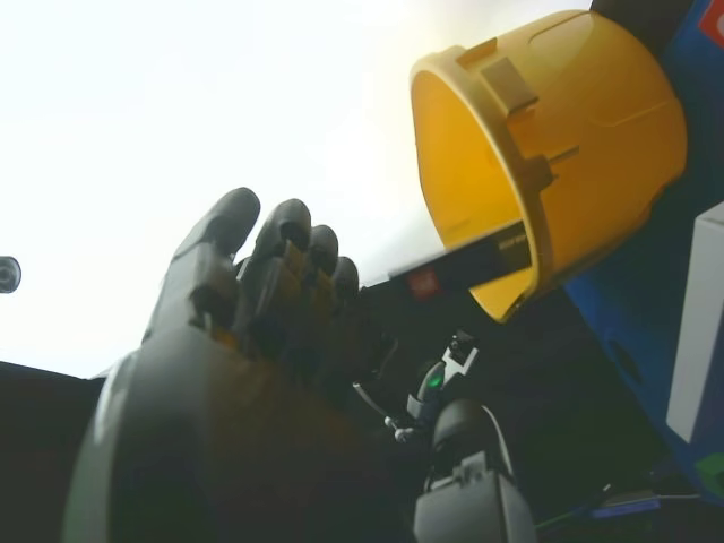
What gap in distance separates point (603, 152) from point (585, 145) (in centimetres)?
1.4

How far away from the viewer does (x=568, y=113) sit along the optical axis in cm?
20.0

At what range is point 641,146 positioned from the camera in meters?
0.22

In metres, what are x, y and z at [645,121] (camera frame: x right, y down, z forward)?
(0.157, -0.107, 0.215)

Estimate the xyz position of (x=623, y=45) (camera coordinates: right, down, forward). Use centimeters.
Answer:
(15.0, -15.5, 22.2)

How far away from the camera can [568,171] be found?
0.20 metres

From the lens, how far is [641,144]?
0.22 metres

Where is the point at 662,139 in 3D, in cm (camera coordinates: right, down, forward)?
(17.1, -9.9, 22.0)

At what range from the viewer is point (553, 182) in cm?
19.9

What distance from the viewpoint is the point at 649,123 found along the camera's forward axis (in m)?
0.22

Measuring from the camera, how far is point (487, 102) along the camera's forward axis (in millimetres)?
190

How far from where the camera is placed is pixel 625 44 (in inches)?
8.74

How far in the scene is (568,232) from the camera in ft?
0.71
